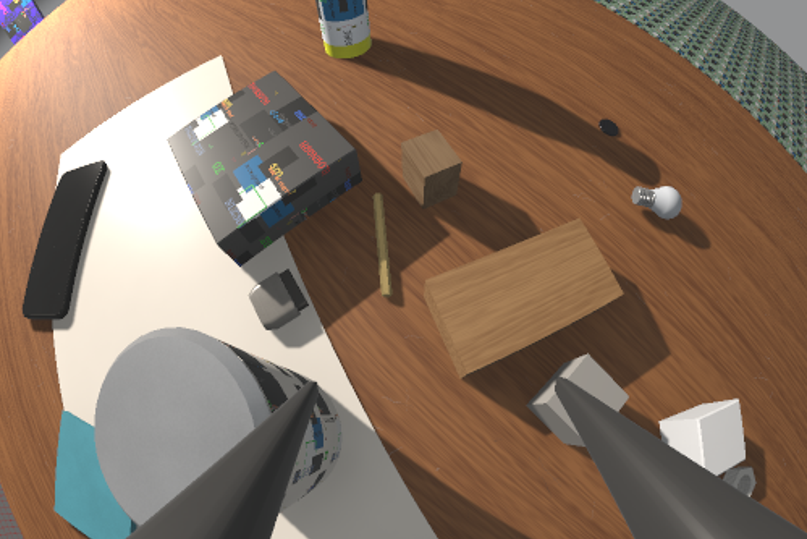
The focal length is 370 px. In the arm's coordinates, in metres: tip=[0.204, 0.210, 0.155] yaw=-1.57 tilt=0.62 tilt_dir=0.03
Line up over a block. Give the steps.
Block: at (519, 295)
Spot straight below the gripper: (427, 400)
Gap right in the picture: about 0.048 m
Gap up in the picture: about 0.052 m
Picture right, in the arm's axes = (cos(yaw), sin(yaw)) = (cos(-1.57), sin(-1.57)) = (0.001, -1.000)
Picture up, in the arm's axes = (-sin(yaw), cos(yaw)) = (1.000, 0.001)
Move = gap right * picture right + gap up * picture up = 0.048 * (0.001, -1.000) + 0.052 * (1.000, 0.001) = (0.052, -0.048) m
New position = tip + move = (0.204, 0.210) + (0.052, -0.048) = (0.256, 0.162) m
Distance to move = sqrt(0.052^2 + (-0.048)^2) = 0.071 m
Lined up before moving (within 0.02 m)? 0.071 >= 0.02, so no
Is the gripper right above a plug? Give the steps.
Plug: at (277, 300)
Spot straight below the gripper: (427, 400)
Gap right in the picture: about -0.087 m
Gap up in the picture: about 0.053 m
Picture right, in the arm's axes = (cos(yaw), sin(yaw)) = (cos(-1.57), sin(-1.57)) = (0.001, -1.000)
Picture up, in the arm's axes = (-sin(yaw), cos(yaw)) = (1.000, 0.001)
Move = gap right * picture right + gap up * picture up = -0.087 * (0.001, -1.000) + 0.053 * (1.000, 0.001) = (0.053, 0.087) m
New position = tip + move = (0.204, 0.210) + (0.053, 0.087) = (0.257, 0.297) m
Distance to move = sqrt(0.053^2 + 0.087^2) = 0.102 m
Lined up (within 0.02 m)? 0.102 >= 0.02, so no
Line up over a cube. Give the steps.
Cube: at (707, 434)
Spot straight below the gripper: (427, 400)
Gap right in the picture: about 0.156 m
Gap up in the picture: about -0.038 m
Picture right, in the arm's axes = (cos(yaw), sin(yaw)) = (cos(-1.57), sin(-1.57)) = (0.001, -1.000)
Picture up, in the arm's axes = (-sin(yaw), cos(yaw)) = (1.000, 0.001)
Move = gap right * picture right + gap up * picture up = 0.156 * (0.001, -1.000) + (-0.038) * (1.000, 0.001) = (-0.038, -0.156) m
New position = tip + move = (0.204, 0.210) + (-0.038, -0.156) = (0.166, 0.054) m
Distance to move = sqrt((-0.038)^2 + (-0.156)^2) = 0.161 m
Lined up before moving (within 0.02 m)? 0.161 >= 0.02, so no
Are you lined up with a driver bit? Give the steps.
Driver bit: at (382, 246)
Spot straight below the gripper: (427, 400)
Gap right in the picture: about -0.027 m
Gap up in the picture: about 0.091 m
Picture right, in the arm's axes = (cos(yaw), sin(yaw)) = (cos(-1.57), sin(-1.57)) = (0.001, -1.000)
Picture up, in the arm's axes = (-sin(yaw), cos(yaw)) = (1.000, 0.001)
Move = gap right * picture right + gap up * picture up = -0.027 * (0.001, -1.000) + 0.091 * (1.000, 0.001) = (0.091, 0.027) m
New position = tip + move = (0.204, 0.210) + (0.091, 0.027) = (0.295, 0.237) m
Distance to move = sqrt(0.091^2 + 0.027^2) = 0.095 m
Lined up (within 0.02 m)? 0.095 >= 0.02, so no
